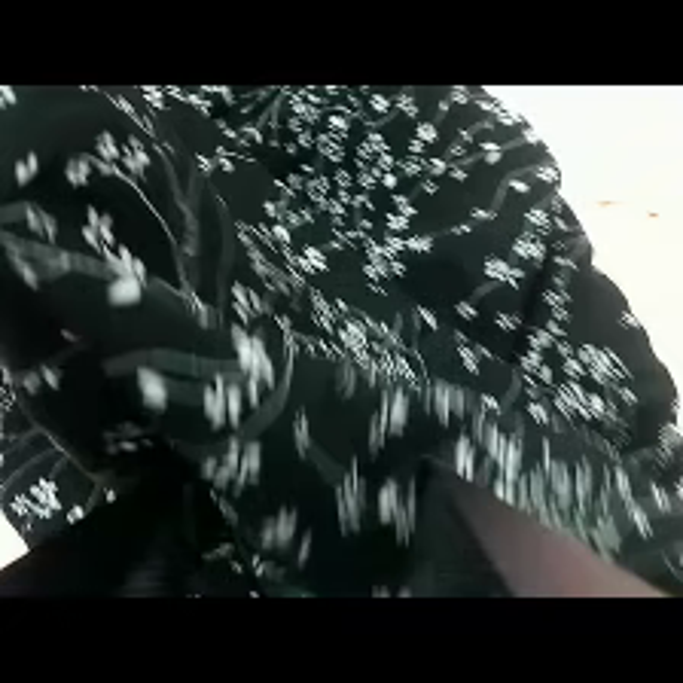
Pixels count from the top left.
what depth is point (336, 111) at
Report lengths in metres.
0.320 m
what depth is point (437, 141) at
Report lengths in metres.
0.310 m
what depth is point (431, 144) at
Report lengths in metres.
0.311 m
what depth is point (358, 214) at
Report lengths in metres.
0.309 m
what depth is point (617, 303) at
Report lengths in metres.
0.294 m
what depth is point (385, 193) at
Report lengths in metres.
0.310 m
